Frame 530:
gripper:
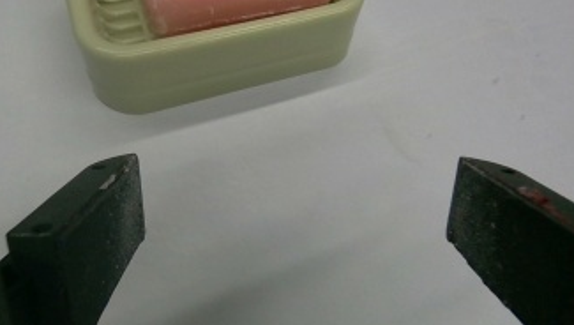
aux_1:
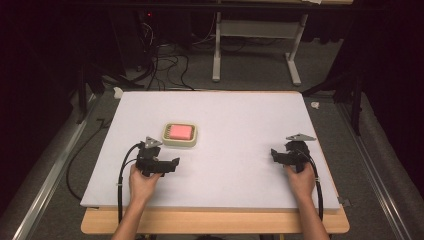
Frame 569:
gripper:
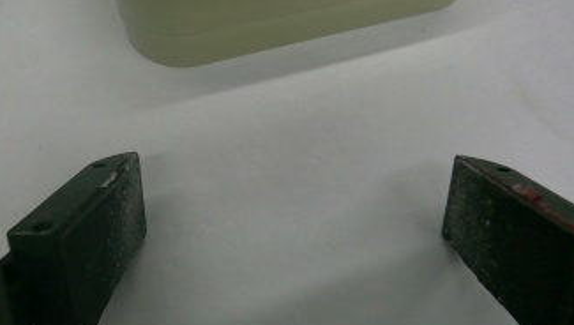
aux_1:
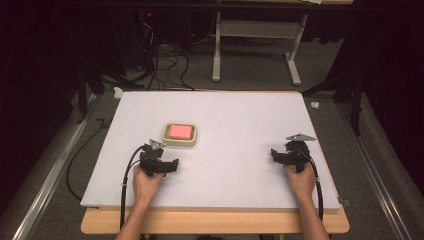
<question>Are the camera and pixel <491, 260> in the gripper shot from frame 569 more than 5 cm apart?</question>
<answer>Yes</answer>
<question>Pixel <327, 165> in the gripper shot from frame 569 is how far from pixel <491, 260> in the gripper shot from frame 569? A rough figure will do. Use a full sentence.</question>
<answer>The distance of pixel <491, 260> in the gripper shot from frame 569 from pixel <327, 165> in the gripper shot from frame 569 is about 5 cm.</answer>
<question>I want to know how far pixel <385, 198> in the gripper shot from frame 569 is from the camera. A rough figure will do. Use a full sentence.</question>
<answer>The distance between the lens and pixel <385, 198> in the gripper shot from frame 569 is 11 cm.</answer>
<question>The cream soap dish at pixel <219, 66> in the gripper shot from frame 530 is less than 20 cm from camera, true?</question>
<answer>Yes</answer>
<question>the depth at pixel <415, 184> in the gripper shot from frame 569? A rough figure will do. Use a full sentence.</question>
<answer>From the lens, pixel <415, 184> in the gripper shot from frame 569 is about 11 cm away.</answer>
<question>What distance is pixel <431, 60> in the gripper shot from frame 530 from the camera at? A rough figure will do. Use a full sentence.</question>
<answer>The distance between the camera and pixel <431, 60> in the gripper shot from frame 530 comes out to 20 cm.</answer>
